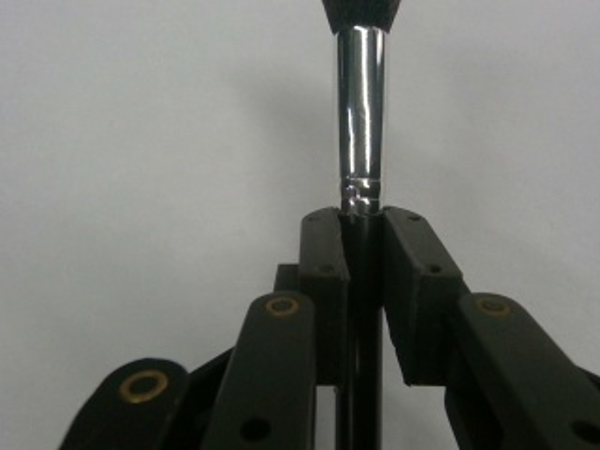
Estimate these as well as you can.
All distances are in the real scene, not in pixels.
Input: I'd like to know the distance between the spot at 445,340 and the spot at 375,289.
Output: 2 cm.
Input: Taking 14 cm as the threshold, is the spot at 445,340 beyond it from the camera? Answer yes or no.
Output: No.
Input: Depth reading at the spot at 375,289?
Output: 9 cm.
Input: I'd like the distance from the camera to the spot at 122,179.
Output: 17 cm.
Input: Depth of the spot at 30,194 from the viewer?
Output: 18 cm.
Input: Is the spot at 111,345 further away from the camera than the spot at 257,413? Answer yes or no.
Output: Yes.
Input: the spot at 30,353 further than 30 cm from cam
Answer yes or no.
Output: No.
